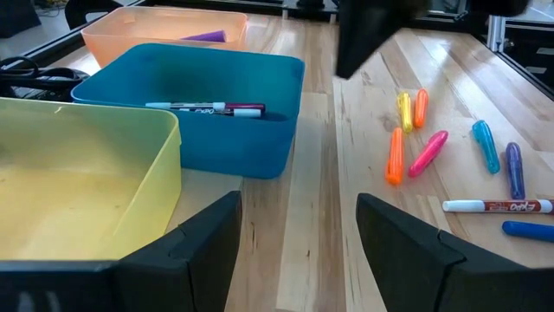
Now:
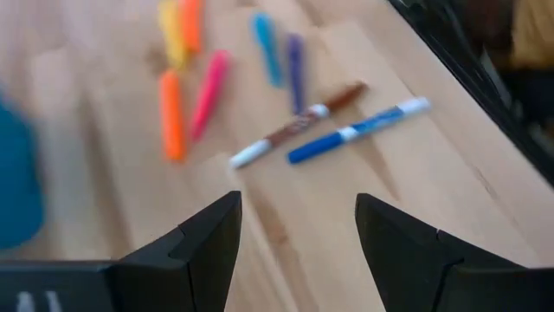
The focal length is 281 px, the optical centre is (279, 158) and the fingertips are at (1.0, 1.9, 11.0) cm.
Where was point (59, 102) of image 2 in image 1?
[312, 118]
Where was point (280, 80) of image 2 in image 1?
[496, 168]
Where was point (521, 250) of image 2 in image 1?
out of view
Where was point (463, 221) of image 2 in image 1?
out of view
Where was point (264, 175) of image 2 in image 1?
[474, 228]
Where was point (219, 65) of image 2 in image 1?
[440, 139]
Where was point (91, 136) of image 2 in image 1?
[328, 143]
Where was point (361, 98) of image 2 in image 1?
out of view
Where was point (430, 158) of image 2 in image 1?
out of view
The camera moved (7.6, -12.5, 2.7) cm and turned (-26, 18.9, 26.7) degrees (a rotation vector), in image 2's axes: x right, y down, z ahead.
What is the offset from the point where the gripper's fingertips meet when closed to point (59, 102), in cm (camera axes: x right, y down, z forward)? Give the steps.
In image 1: (312, 118)
Lens distortion: small
Corrected for the turn = (312, 118) rotated by (26, -18.9, -26.7) degrees = (155, -21)
Parallax in y = -21 − 102 = -123 px
Pixels from centre = -21 − 158 = -179 px
Depth = (focal length × move down − pixels from centre × move ahead) ÷ parallax = (281 × (-12.5) − (-179) × 2.7) ÷ (-123) = (-3512.5 − (-483.3)) ÷ (-123) = -3029.2 ÷ (-123) = 24.6 cm
Right of the camera ≈ -19.5 cm
Down from the camera ≈ -4.9 cm
From the fingertips = (right, down, depth) − fingertips = (-19.5, -4.9, 24.6) − (1.0, 1.9, 11.0) = (-20.5, -6.8, 13.6) cm
Between the fingers? no
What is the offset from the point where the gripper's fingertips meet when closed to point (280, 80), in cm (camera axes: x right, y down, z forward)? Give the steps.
In image 1: (496, 168)
Lens distortion: small
Corrected for the turn = (496, 168) rotated by (26, -18.9, -26.7) degrees = (351, -34)
Parallax in y = -34 − 80 = -114 px
Pixels from centre = -34 − 158 = -192 px
Depth = (focal length × move down − pixels from centre × move ahead) ÷ parallax = (281 × (-12.5) − (-192) × 2.7) ÷ (-114) = (-3512.5 − (-518.4)) ÷ (-114) = -2994.1 ÷ (-114) = 26.3 cm
Right of the camera = (x − centre x) × depth ÷ focal length = (280 − 279) × 26.3 ÷ 281 = 0.1 cm
Down from the camera = (y − centre y) × depth ÷ focal length = (80 − 158) × 26.3 ÷ 281 = -7.3 cm
From the fingertips = (right, down, depth) − fingertips = (0.1, -7.3, 26.3) − (1.0, 1.9, 11.0) = (-0.9, -9.2, 15.3) cm
Between the fingers? no
